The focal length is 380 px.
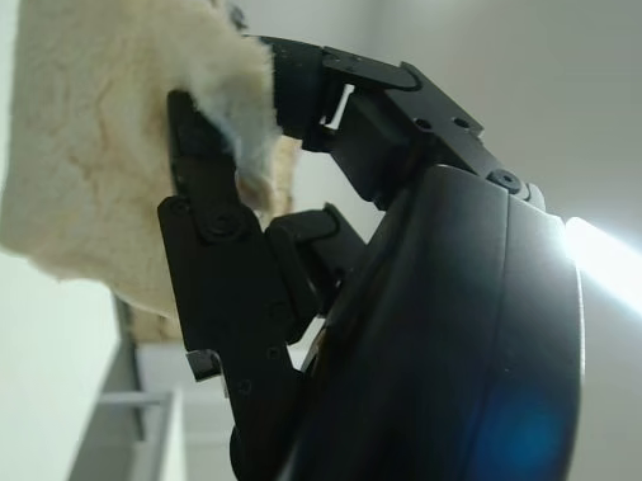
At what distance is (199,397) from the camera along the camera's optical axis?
11.858 feet

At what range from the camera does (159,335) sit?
351.8 centimetres

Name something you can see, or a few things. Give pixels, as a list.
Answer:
- bread (107, 131)

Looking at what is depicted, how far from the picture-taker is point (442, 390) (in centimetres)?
5.2

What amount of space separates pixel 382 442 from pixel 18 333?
0.412 metres

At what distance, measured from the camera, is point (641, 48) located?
2.013 m

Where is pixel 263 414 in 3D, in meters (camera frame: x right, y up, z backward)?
(-0.010, -0.031, -0.067)

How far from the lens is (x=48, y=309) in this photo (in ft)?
1.303

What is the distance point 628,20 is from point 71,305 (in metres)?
2.825

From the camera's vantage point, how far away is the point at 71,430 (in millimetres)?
472

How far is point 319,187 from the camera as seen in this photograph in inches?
156.91

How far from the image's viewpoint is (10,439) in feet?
1.084

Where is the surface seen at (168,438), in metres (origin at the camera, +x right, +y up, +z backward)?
(-0.582, -0.753, -1.407)
